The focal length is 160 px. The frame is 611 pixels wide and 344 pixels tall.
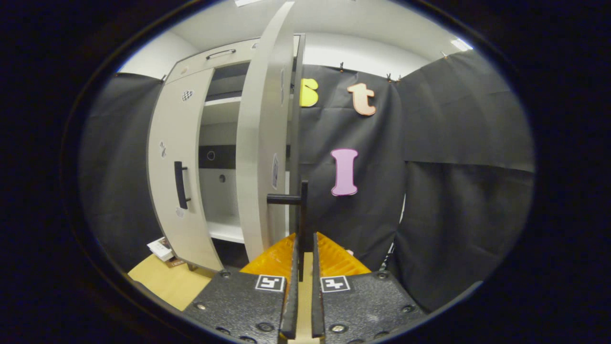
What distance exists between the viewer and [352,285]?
57mm

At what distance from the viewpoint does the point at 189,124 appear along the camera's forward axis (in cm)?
31.4

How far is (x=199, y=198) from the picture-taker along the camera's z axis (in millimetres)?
354

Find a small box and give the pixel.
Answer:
(161,248)

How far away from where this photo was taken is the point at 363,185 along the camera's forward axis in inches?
37.40

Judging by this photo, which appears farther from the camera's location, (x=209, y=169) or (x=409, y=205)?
(x=409, y=205)

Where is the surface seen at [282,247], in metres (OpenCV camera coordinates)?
(-0.020, 0.068, 0.113)

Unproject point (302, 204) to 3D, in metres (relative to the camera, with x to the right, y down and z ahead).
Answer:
(-0.003, 0.028, 0.131)

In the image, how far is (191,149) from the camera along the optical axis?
32.5 centimetres

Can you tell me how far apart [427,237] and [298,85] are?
111.0 cm

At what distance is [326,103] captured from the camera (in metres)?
0.895

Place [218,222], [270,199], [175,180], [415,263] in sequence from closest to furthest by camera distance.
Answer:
[270,199]
[175,180]
[218,222]
[415,263]

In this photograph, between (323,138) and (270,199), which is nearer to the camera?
(270,199)

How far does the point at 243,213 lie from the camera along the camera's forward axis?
0.350 ft

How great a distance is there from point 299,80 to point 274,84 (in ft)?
0.835

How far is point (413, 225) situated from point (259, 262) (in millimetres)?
1110

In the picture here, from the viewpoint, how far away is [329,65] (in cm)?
87.8

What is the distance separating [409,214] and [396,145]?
556mm
